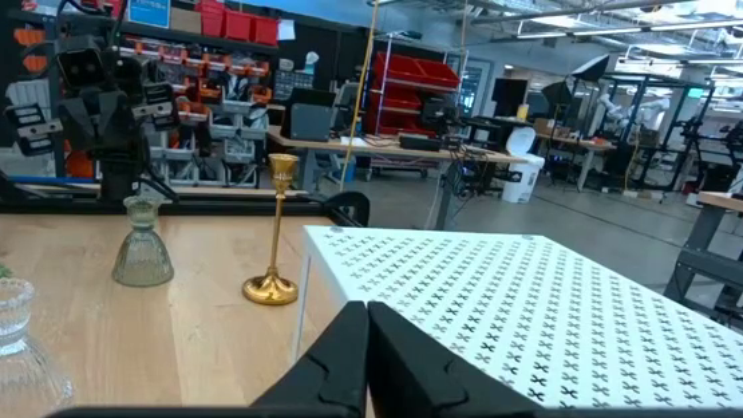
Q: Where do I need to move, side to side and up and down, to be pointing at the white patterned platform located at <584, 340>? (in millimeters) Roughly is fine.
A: right by 121 mm, down by 65 mm
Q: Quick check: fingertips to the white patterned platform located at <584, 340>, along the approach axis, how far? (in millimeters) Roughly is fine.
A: 89 mm
